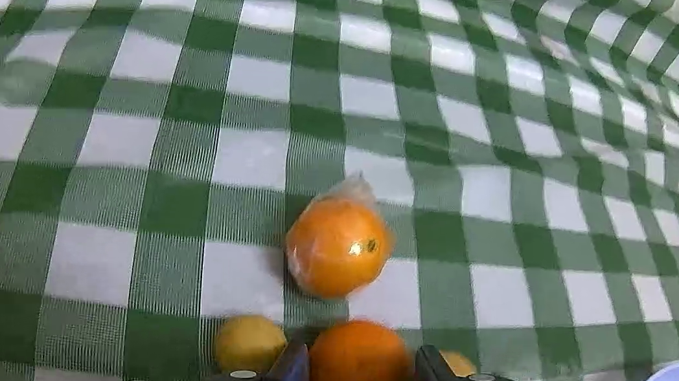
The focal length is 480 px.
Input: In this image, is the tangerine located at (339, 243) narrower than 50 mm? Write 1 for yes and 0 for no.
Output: 1
